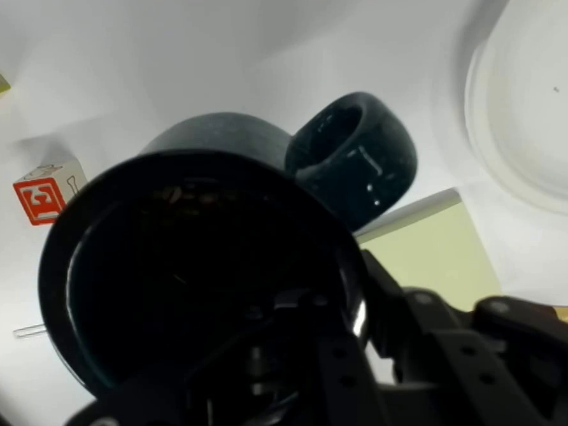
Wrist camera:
Please tell me the depth of pixel column 336, row 23 as seen from the camera. A rough figure will do. Write numbers in words.
Twenty-four centimetres
Of pixel column 93, row 163 and pixel column 465, row 109, which one is farther from the camera?
Pixel column 93, row 163
Work out how far pixel column 114, row 133 is from the camera's viewpoint. A rough figure will do. Write numbers in words.
Twenty-eight centimetres
Find the distance between pixel column 198, row 69 and the camera. A rough figure will do. Write numbers in words.
Twenty-six centimetres
Guess how far pixel column 367, row 372 is from the lens. A rough figure will do. Write numbers in words.
Nine centimetres
